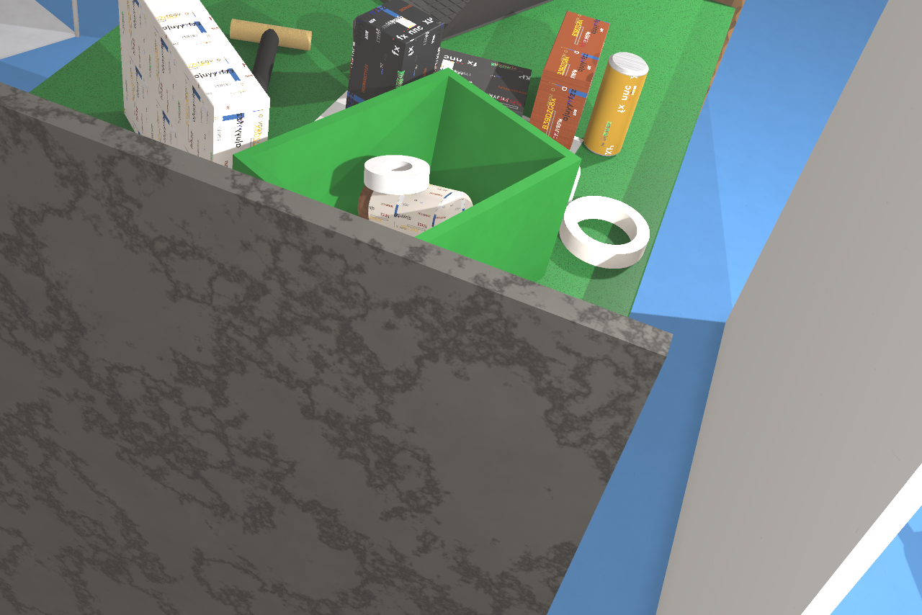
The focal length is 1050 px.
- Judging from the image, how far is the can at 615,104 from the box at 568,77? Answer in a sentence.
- Going straight from the can at 615,104 to the box at 568,77 covers 0.07 m.
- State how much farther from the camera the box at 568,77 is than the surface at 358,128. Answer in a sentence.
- The box at 568,77 is farther from the camera than the surface at 358,128 by 0.23 m.
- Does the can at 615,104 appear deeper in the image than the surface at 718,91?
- No.
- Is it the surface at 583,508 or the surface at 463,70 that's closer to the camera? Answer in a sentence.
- For the surface at 583,508 versus the surface at 463,70, closer to the camera is the surface at 583,508.
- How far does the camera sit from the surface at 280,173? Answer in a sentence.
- From the lens, the surface at 280,173 is about 1.06 m away.
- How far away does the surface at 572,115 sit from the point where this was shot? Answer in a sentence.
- The estimated depth of the surface at 572,115 from the camera is 1.38 m.
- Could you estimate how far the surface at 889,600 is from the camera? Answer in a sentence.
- Seen from the camera, the surface at 889,600 lies at a depth of 1.82 m.
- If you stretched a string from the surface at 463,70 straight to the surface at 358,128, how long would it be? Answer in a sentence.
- The distance from the surface at 463,70 to the surface at 358,128 is 0.38 m.
